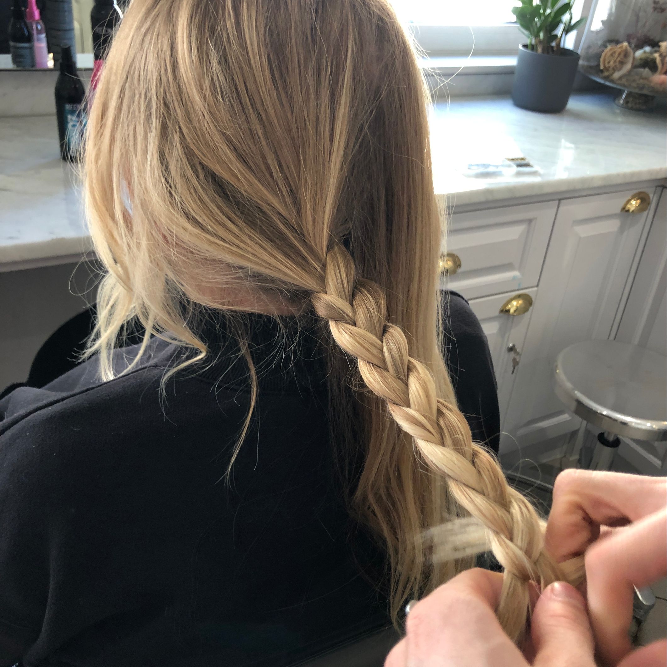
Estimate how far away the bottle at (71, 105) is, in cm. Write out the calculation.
Opposite edges: (70, 47), (69, 161)
True size ~ 21.0 cm
Size in the image = sqrt((70 - 69)**2 + (161 - 47)**2) = 114 px
Focal length ~ 600 px
Depth = focal length * true size / size in the image = 600 * 21.0 / 114 = 110.5 cm
